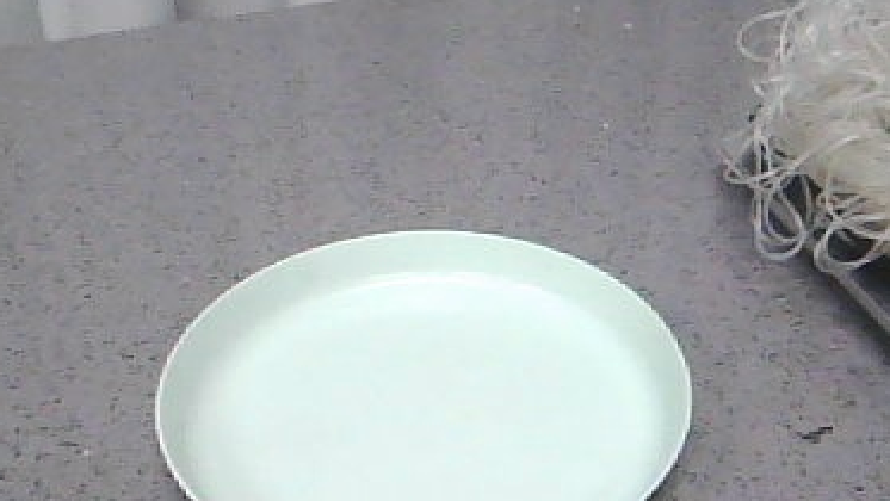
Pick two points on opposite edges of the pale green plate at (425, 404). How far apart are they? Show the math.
Real size ≈ 18.0 cm
Edge pixels: (156, 412), (690, 412)
Size in pixels = 690 − 156 = 534 px
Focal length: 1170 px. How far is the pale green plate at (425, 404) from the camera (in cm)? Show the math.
Depth = focal length × real size / size in pixels = 1170 × 18.0 / 534 = 39.4 cm
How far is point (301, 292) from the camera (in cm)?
46.0
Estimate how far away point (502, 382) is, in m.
0.428
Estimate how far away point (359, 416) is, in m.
0.415
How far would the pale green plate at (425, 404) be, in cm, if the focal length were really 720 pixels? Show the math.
Depth = focal length × real size / size in pixels = 720 × 18.0 / 534 = 24.3 cm
